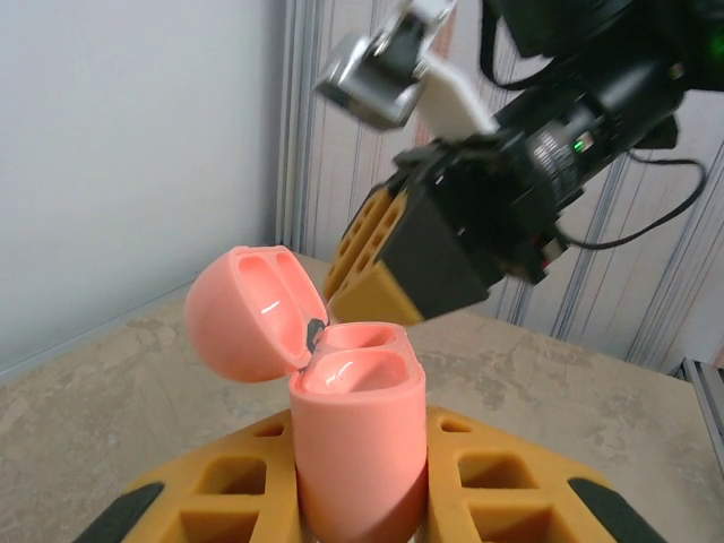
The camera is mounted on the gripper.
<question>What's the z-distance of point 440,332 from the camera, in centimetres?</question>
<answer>About 65.7 cm from the camera.</answer>
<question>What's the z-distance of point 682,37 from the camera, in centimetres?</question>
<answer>About 19.9 cm from the camera.</answer>
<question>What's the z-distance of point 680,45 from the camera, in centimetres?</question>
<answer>About 20.2 cm from the camera.</answer>
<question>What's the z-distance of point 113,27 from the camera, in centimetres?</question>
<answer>About 54.8 cm from the camera.</answer>
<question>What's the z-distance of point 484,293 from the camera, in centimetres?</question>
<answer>About 20.1 cm from the camera.</answer>
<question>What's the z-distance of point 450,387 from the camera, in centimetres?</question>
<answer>About 54.4 cm from the camera.</answer>
